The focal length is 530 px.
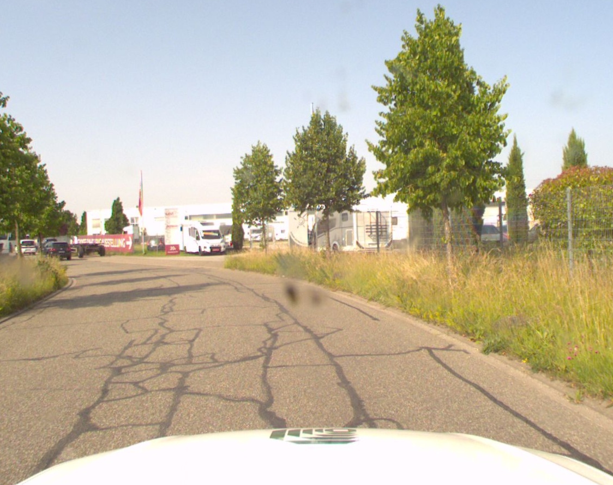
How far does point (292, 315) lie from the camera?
30.3ft

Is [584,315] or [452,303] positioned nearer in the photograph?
[584,315]

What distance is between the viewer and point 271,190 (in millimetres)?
24271

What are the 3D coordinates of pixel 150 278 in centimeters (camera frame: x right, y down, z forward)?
(-572, 128, 1942)

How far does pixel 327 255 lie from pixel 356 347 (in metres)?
11.4

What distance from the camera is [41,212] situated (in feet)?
56.5

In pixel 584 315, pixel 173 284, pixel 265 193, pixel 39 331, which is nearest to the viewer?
pixel 584 315

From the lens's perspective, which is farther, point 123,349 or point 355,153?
point 355,153

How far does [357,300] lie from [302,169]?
23.9 feet

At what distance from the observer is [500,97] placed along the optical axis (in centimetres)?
1042

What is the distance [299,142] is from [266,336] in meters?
11.7

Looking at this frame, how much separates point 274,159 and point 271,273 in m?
7.30

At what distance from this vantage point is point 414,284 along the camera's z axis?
9.82 meters

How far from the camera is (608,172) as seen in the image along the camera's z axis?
11098 millimetres

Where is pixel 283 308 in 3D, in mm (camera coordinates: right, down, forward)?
(-446, 1241, 10134)

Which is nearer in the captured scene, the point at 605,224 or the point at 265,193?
the point at 605,224

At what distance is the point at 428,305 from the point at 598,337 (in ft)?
11.3

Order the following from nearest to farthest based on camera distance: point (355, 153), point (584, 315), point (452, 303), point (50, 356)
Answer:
point (584, 315)
point (50, 356)
point (452, 303)
point (355, 153)

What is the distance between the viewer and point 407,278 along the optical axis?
10067 mm

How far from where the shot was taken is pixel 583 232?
11.0m

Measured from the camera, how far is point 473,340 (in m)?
6.89

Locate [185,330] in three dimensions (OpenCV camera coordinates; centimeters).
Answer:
(-186, 133, 817)

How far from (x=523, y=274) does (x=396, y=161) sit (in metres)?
3.54
